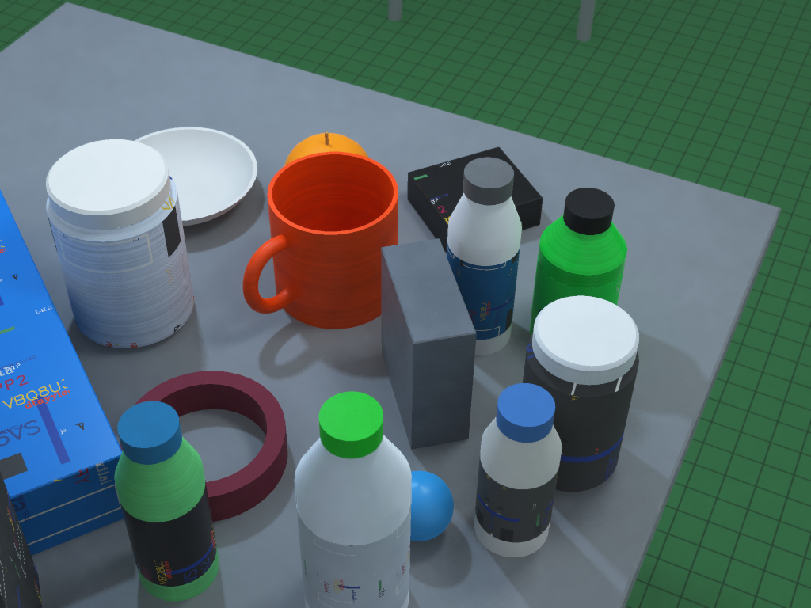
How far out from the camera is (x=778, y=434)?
166.2 cm

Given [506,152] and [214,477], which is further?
[506,152]

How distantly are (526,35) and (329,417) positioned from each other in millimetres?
1938

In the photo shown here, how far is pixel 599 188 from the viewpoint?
0.93 metres

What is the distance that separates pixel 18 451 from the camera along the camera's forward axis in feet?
2.19

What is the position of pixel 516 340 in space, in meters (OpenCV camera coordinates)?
(0.075, 0.025, 0.808)

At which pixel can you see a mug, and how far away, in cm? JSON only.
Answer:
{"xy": [326, 261], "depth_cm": 77.0}

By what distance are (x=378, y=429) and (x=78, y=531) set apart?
0.767 ft

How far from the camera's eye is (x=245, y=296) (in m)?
0.77

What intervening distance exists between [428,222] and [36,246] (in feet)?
0.94

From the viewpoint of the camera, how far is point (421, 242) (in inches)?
28.88

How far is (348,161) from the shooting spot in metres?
0.82

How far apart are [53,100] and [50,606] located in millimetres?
488

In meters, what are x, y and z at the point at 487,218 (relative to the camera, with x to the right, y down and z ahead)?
(0.049, -0.051, 0.724)

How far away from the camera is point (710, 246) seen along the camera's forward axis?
2.882 ft

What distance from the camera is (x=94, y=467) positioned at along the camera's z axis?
26.02 inches

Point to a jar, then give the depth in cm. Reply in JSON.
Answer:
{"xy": [585, 382], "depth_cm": 64.8}

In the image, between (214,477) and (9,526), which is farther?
(214,477)

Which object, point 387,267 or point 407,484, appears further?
point 387,267
